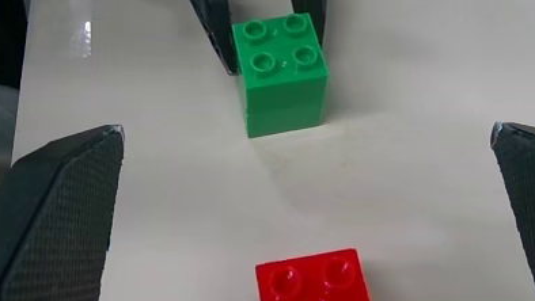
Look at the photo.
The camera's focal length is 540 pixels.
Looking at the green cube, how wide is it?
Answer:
That'd be about 1.2 in.
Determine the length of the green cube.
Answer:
Around 1.7 in, longest side.
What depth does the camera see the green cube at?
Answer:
The depth is 7.4 in.
